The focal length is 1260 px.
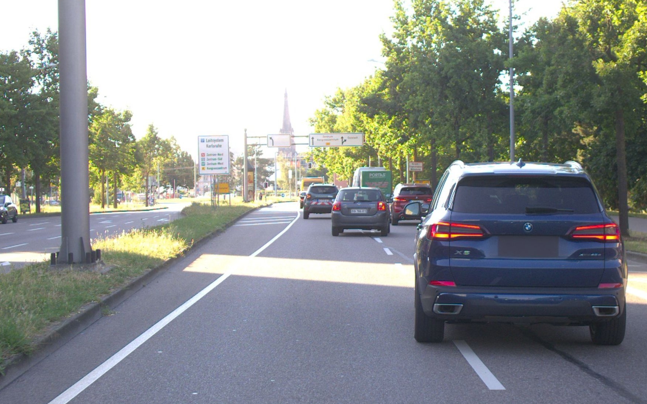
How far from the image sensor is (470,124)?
61.3 metres

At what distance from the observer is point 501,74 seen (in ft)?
161

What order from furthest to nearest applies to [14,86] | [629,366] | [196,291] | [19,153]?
[19,153]
[14,86]
[196,291]
[629,366]

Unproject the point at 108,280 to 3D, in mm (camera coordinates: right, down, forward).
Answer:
(-2878, 1037, 16849)

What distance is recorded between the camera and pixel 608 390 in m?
9.75

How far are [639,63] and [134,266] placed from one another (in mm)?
14507

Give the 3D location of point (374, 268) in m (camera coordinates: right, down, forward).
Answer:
(0.94, 1.22, 23.08)

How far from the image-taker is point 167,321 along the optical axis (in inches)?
552

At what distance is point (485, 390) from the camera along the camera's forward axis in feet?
31.1

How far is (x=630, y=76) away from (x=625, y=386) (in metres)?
20.3

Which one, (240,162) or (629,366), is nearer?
(629,366)

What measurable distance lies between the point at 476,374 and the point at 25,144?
7166 centimetres

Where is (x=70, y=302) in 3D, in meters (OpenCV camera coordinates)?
(-2.72, 1.07, 13.58)

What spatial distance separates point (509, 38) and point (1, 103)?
107ft

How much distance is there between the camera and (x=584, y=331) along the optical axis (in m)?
10.6

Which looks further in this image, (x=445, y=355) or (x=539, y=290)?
(x=445, y=355)

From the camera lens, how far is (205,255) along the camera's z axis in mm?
27019

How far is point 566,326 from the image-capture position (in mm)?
10541

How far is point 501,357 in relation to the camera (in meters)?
11.4

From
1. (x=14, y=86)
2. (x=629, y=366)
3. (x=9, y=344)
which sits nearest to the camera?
(x=9, y=344)

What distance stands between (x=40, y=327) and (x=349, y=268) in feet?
40.9

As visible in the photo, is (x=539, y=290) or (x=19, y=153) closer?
(x=539, y=290)

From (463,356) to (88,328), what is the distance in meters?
3.79
